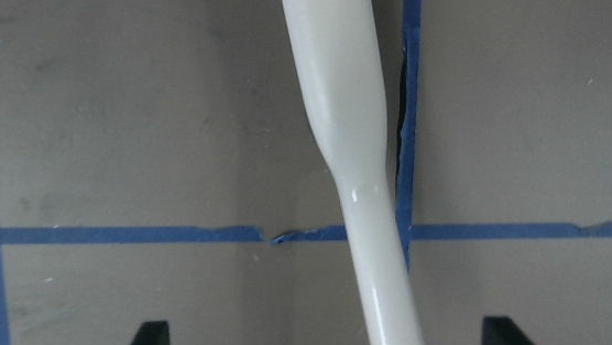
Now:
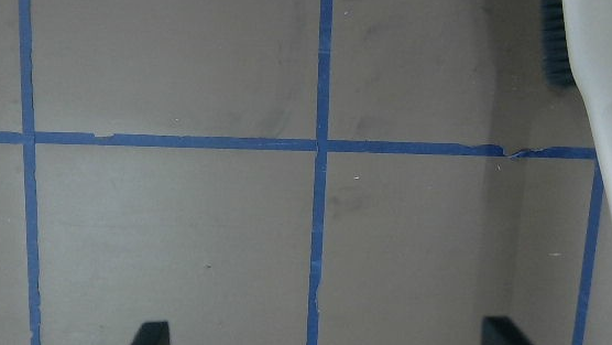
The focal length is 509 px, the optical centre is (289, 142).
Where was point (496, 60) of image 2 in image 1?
[238, 105]
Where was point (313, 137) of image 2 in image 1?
out of view
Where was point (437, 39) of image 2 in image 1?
[145, 77]
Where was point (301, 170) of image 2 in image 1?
out of view
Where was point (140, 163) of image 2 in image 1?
out of view
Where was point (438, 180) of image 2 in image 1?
[170, 278]
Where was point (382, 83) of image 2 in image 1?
[70, 144]
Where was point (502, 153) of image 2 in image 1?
[258, 237]
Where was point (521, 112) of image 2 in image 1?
[280, 180]
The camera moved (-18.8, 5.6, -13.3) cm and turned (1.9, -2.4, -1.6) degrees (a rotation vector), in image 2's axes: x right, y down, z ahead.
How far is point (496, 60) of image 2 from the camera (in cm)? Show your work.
In image 1: (238, 105)
Lens distortion: small
Corrected for the turn = (238, 105) rotated by (-1.9, 2.4, 1.6) degrees = (260, 121)
Parallax in x = 260 - 496 = -236 px
Pixels from centre = 260 - 289 = -29 px
Depth = (focal length × move right - pixels from centre × move ahead) / parallax = (509 × (-18.8) - (-29) × (-13.3)) / (-236) = (-9569.2 - 385.7) / (-236) = -9954.9 / (-236) = 42.2 cm
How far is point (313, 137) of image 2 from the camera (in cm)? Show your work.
In image 1: out of view, so can't triangulate
Estimated depth ≈ 42.9 cm
